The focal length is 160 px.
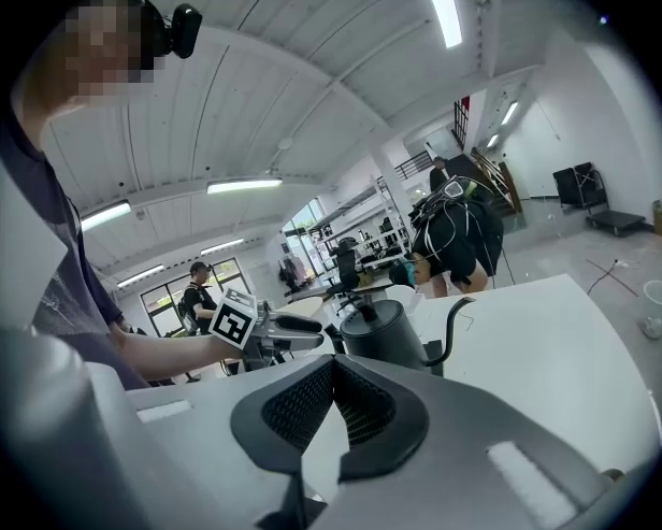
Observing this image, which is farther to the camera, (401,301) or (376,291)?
(376,291)

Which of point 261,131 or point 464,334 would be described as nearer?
point 464,334

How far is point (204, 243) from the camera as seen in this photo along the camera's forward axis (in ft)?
11.212

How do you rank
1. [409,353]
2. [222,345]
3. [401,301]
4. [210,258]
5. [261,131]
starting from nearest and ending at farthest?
[409,353], [222,345], [401,301], [261,131], [210,258]

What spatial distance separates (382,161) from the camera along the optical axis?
263.4 cm

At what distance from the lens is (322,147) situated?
99.09 inches

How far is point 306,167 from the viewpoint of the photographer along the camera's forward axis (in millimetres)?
2930

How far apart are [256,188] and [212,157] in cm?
120.9

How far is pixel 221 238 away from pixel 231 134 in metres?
2.830

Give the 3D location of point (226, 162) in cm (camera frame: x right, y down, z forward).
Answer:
(-144.8, -142.4, 183.5)

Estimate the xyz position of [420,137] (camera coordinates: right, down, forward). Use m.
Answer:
(3.876, -5.652, 5.556)

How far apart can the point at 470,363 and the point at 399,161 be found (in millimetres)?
8299

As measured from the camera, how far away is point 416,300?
1.393ft

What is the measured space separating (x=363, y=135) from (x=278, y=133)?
5.349 ft

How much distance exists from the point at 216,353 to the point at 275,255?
5154 millimetres

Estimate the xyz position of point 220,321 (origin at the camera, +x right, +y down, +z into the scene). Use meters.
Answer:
(-0.171, 0.087, 0.216)

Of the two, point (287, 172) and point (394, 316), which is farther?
point (287, 172)

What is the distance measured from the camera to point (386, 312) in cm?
22.4

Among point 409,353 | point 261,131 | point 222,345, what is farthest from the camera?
point 261,131

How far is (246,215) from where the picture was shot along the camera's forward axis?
362.9 centimetres

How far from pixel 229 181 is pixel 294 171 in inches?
56.88

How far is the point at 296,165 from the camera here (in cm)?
270.6

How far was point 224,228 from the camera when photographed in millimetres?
3544
